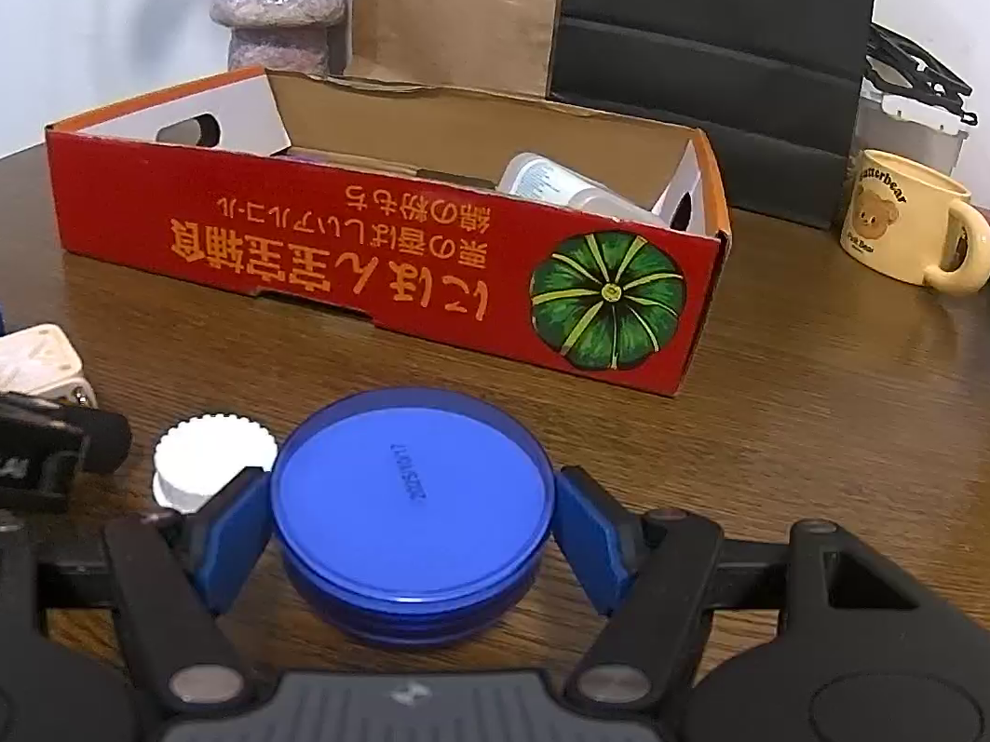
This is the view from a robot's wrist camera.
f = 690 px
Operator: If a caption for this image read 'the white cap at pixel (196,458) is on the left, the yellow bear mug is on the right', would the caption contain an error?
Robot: no
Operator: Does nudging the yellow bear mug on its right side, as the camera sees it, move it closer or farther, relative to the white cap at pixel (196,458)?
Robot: closer
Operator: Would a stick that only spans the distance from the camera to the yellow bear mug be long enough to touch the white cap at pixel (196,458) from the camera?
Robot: yes
